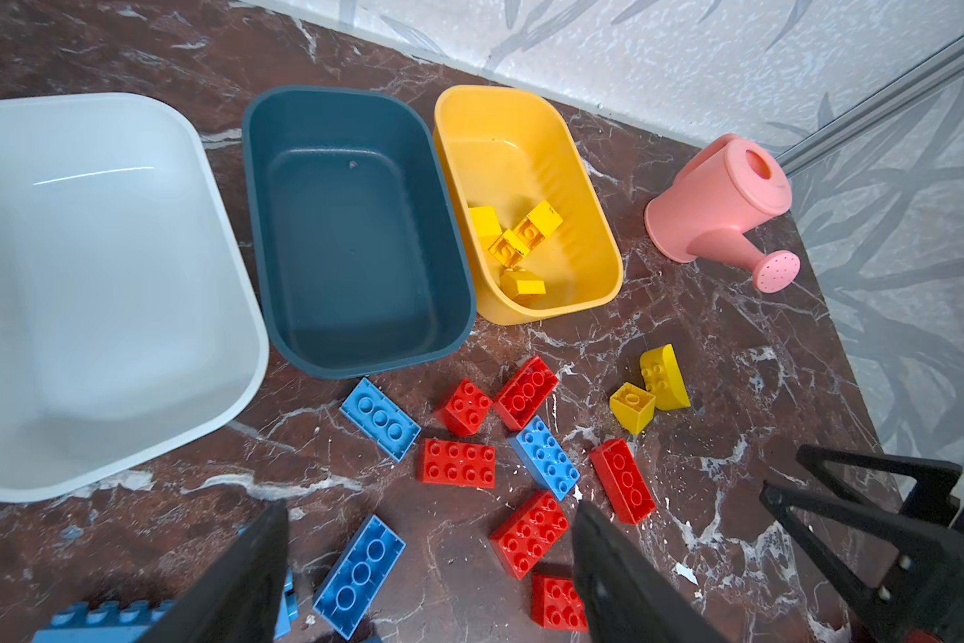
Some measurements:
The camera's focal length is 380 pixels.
To centre the yellow brick @ (660, 370) in the photo, should the camera be panned left or right?

right

If an ultrasonic sensor beside the lens pinged both, which echo would return last: the blue lego @ (361, 569) or the yellow brick @ (660, 370)?

the yellow brick

Setting something down next to the yellow brick @ (660, 370) but not between the yellow brick @ (660, 370) and the blue lego @ (361, 569), which side of the yellow brick @ (660, 370) should it go, left or right?

right

Suppose the yellow brick @ (660, 370) and the blue lego @ (361, 569) were shifted, keeping their distances from the camera, so it looked straight through both. Which would be at the back, the yellow brick @ (660, 370) or the blue lego @ (361, 569)?

the yellow brick

If I tell a helper to swap the blue brick @ (547, 462) with the blue lego @ (361, 569), in which direction would they carry the blue brick @ (547, 462) across the image, left or right?

left

Should a stitched panorama frame go on the right or left edge to reveal more space on the side of the gripper opposite the blue brick @ (547, 462)?

left

